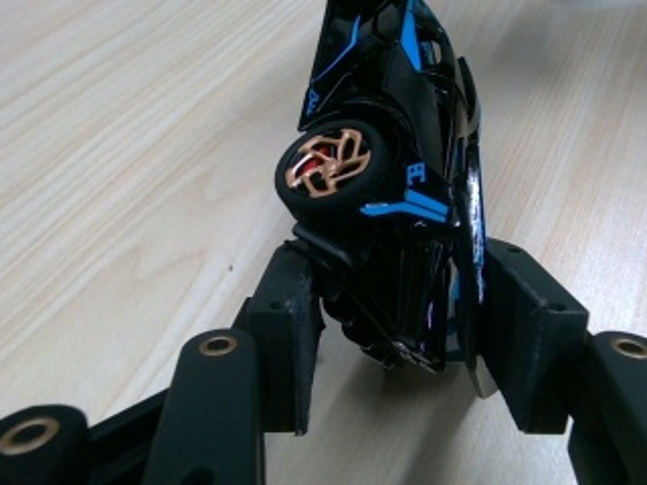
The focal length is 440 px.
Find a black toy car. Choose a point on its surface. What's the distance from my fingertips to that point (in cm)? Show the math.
Where the fingertips would meet: pixel (397, 267), depth ≈ 11.2 cm
Black toy car: pixel (377, 176), depth ≈ 7.9 cm
Forward = object depth - fingertip depth = 7.9 - 11.2 = -3.3 cm
Right of the fingertips ≈ -0.7 cm
Down from the fingertips ≈ -1.8 cm
Total distance = sqrt(forward^2 + right^2 + down^2) = sqrt((-3.3)^2 + (-0.7)^2 + (-1.8)^2) = 3.8 cm
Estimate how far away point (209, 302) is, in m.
0.136
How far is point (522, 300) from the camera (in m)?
0.073
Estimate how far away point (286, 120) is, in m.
0.182
